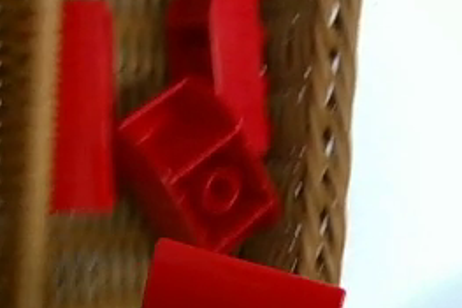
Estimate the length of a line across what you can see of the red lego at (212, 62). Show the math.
Real size ≈ 3.3 cm
Edges: (170, 65), (263, 59)
Size in the image = sqrt((263 - 170)^2 + (65 - 59)^2) = 93 px
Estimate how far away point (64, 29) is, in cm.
19.6
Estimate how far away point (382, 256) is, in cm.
33.0
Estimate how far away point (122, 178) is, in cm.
23.8
